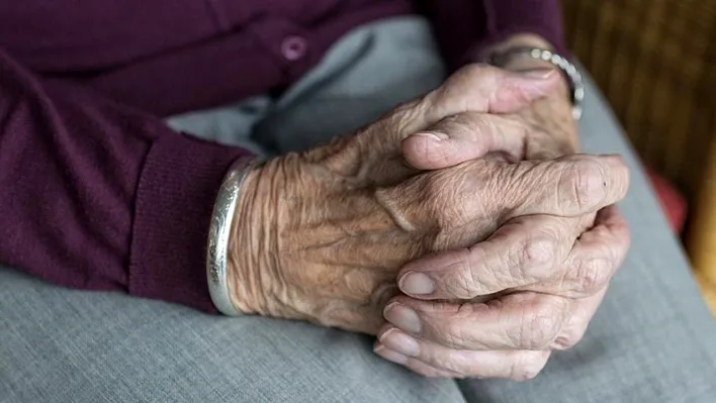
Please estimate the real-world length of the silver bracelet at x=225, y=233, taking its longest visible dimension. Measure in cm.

6.6

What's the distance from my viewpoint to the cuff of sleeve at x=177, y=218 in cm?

57.4

